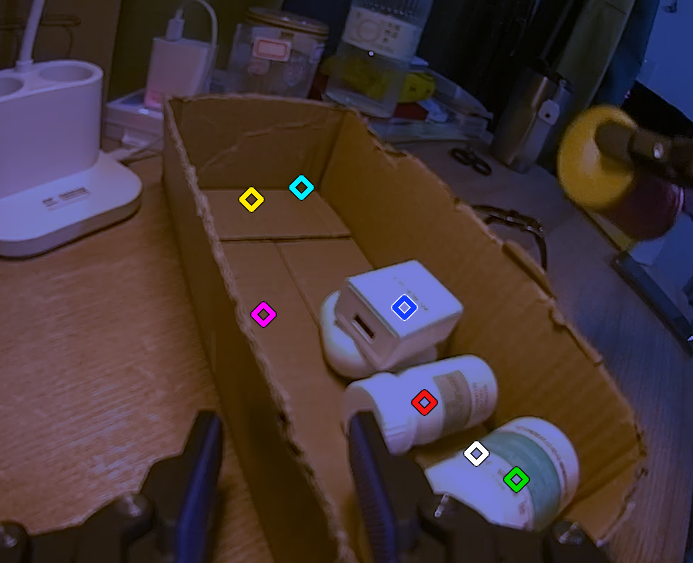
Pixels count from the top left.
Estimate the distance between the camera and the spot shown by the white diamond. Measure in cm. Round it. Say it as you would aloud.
Twelve centimetres.
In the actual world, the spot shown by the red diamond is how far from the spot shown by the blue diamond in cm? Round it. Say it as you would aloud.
Four centimetres.
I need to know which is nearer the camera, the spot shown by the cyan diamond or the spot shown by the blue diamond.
The spot shown by the blue diamond.
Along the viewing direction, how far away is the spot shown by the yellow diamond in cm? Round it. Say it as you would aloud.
Twenty-seven centimetres.
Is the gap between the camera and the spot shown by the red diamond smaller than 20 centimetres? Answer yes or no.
Yes.
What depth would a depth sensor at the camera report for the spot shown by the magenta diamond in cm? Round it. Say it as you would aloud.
Twenty centimetres.
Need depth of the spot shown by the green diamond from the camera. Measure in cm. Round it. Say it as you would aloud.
Eleven centimetres.
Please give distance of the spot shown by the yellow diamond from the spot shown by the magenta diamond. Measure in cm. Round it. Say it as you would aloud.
Ten centimetres.
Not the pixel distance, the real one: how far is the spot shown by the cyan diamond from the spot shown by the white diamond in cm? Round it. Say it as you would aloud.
Twenty-two centimetres.
